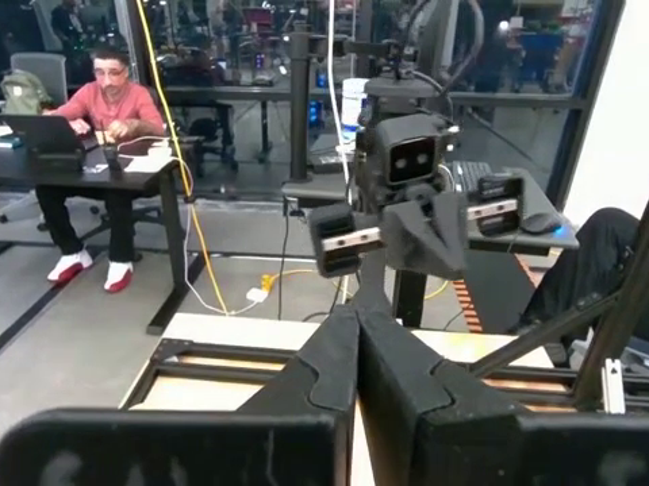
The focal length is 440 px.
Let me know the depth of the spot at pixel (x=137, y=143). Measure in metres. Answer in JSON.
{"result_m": 2.20}
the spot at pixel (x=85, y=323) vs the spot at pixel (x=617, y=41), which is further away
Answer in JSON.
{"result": "spot at pixel (x=617, y=41)"}
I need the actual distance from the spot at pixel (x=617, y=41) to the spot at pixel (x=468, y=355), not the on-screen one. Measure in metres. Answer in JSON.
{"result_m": 3.02}
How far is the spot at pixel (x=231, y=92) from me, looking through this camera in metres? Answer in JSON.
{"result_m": 3.30}
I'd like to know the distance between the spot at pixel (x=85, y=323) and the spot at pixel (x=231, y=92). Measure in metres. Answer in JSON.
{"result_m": 1.98}
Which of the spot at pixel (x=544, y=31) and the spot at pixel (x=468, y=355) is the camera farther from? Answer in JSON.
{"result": "spot at pixel (x=544, y=31)"}
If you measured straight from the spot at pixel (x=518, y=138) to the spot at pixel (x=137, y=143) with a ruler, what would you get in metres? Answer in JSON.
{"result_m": 2.69}
